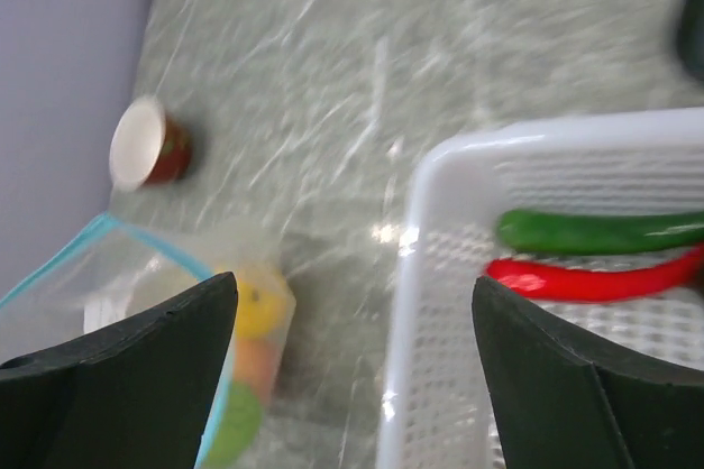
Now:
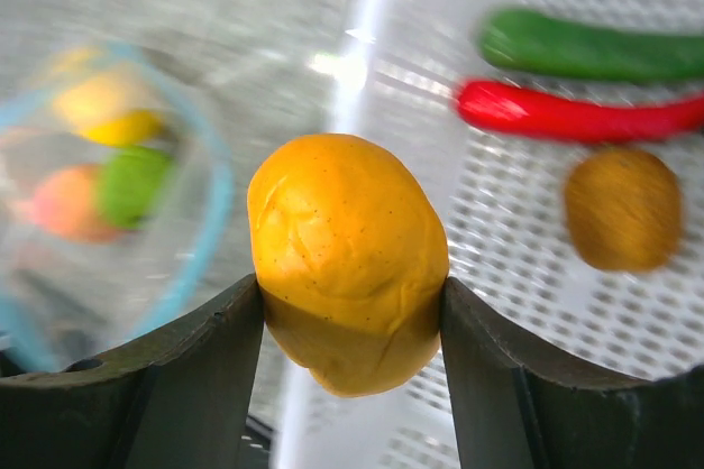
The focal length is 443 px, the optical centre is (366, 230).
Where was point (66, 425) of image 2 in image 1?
on the gripper
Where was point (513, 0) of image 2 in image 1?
[517, 203]
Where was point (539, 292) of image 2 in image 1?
hidden
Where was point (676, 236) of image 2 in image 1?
hidden
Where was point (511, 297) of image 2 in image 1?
hidden
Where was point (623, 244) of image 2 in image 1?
hidden
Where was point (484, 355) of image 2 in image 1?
on the gripper
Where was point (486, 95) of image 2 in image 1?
[509, 271]
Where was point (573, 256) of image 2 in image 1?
hidden
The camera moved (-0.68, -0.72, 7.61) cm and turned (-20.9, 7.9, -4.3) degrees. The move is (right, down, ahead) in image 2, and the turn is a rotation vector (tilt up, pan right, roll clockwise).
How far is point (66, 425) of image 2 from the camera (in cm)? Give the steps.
Same point in image 1: it moves with the camera, so can't triangulate
Depth: about 5.3 cm
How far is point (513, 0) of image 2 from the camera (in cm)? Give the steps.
Same point in image 1: (517, 203)
Lens distortion: small
Without the rotation = (517, 203) rotated by (20.9, -7.9, 4.3) degrees = (469, 44)
Parallax in x = 469 - 513 = -44 px
Pixels from centre = 469 - 366 = 103 px
Depth = (focal length * move right - pixels from centre * move ahead) / parallax = (443 * (-0.68) - 103 * 7.61) / (-44) = (-301.24 - 783.83) / (-44) = -1085.07 / (-44) = 24.7 cm
